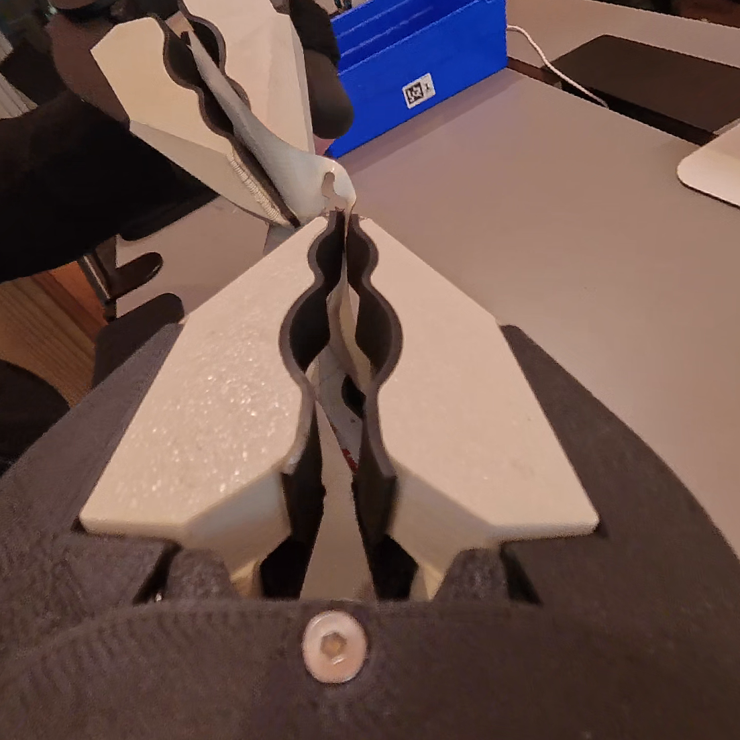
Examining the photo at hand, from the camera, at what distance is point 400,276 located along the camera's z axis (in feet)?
0.35

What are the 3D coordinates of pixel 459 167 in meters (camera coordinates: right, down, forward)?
(0.097, -0.226, 0.567)

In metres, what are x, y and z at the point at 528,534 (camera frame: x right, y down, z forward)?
(0.018, 0.018, 0.069)

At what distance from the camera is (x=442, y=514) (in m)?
0.07

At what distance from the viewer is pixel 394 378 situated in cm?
8.5

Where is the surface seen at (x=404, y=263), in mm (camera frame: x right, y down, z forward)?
(7, -23, 110)

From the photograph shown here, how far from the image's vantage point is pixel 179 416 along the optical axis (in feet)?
0.26

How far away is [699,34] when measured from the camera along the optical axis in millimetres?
572

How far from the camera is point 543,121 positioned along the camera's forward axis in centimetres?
56.8

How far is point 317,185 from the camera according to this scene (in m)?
0.14

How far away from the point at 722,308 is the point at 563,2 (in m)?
0.62

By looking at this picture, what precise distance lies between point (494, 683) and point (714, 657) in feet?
0.08

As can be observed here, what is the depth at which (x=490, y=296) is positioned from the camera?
0.45m

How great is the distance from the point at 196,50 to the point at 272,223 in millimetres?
58

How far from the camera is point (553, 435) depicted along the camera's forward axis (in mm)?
79
